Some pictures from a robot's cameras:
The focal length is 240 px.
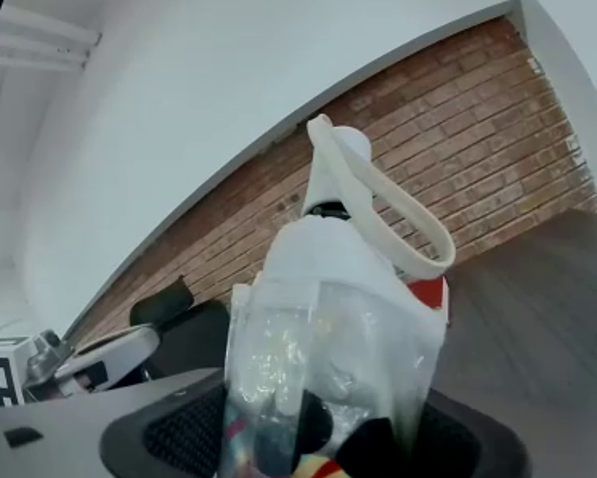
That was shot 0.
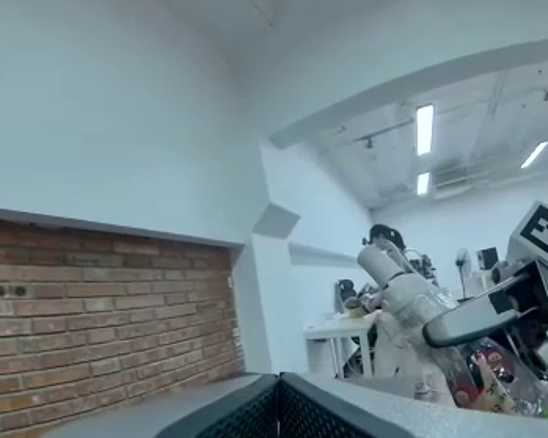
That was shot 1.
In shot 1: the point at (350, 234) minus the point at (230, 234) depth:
94.7 inches.
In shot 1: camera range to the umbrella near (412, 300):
8.2 inches.
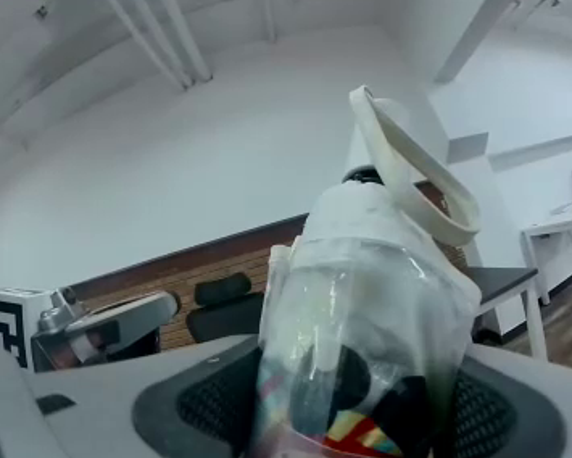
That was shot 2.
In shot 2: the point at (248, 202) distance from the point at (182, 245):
22.5 inches.
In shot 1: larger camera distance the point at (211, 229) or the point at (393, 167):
The point at (393, 167).
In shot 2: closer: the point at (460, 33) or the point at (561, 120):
The point at (460, 33).
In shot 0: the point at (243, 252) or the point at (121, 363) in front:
The point at (121, 363).
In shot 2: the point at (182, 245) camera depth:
69.5 inches.
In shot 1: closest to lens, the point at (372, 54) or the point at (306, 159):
The point at (372, 54).
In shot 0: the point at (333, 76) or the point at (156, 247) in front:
The point at (333, 76).
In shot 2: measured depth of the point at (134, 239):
71.5 inches.
